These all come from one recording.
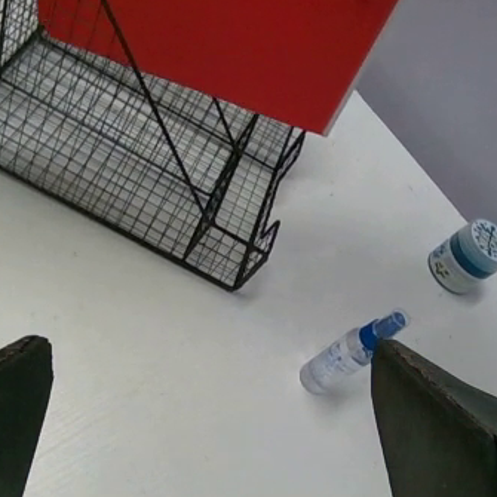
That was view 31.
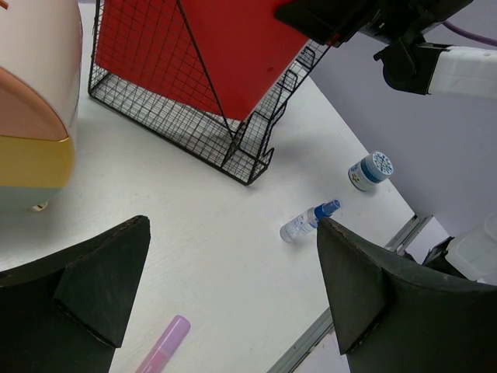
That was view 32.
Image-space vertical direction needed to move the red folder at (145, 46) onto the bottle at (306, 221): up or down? down
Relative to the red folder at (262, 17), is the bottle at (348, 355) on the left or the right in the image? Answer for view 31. right
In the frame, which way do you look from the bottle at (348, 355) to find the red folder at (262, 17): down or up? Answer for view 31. up
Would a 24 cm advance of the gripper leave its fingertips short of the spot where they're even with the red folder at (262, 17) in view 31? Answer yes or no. Yes
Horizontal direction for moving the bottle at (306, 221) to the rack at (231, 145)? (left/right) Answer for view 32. left
